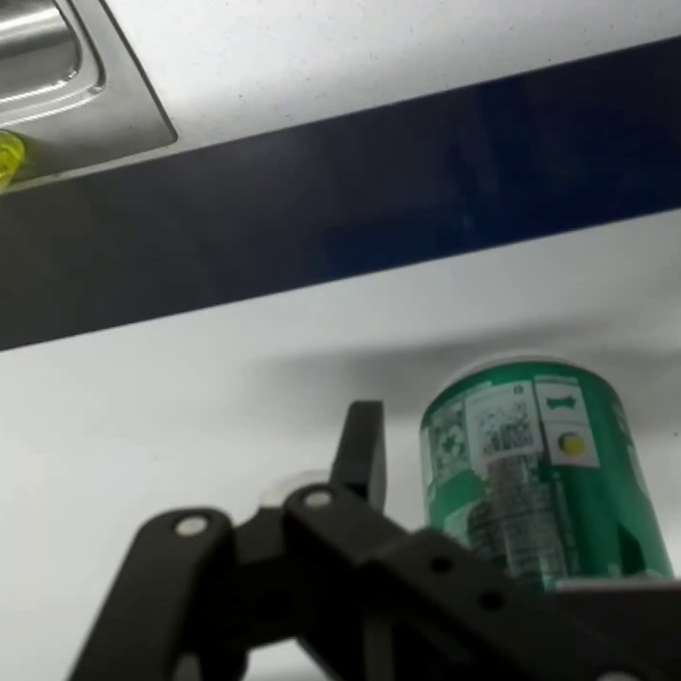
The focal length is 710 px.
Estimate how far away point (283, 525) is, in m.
0.112
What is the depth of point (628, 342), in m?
0.181
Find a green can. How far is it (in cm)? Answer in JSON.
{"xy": [533, 480], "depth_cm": 15.4}
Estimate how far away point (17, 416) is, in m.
0.188
